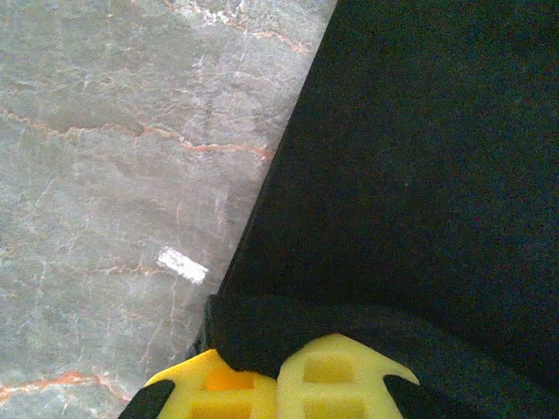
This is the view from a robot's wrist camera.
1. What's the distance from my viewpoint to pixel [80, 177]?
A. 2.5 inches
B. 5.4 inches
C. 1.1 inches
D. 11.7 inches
B. 5.4 inches
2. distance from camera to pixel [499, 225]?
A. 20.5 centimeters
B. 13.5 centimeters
B. 13.5 centimeters
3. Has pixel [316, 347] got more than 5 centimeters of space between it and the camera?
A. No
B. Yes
B. Yes
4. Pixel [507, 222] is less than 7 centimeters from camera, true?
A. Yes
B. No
B. No
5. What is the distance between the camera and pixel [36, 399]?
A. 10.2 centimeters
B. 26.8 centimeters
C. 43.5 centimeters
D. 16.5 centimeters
D. 16.5 centimeters
